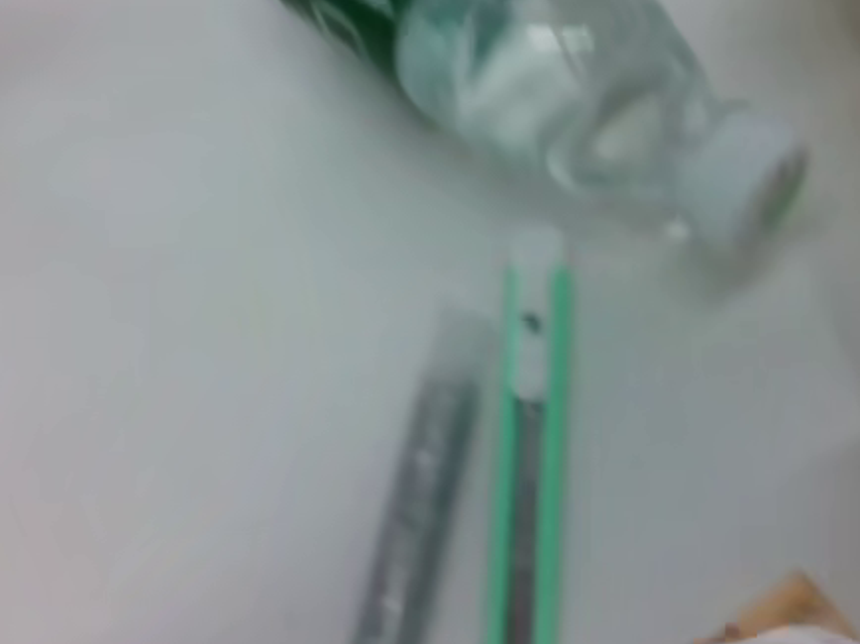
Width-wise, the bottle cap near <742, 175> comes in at 32 millimetres.
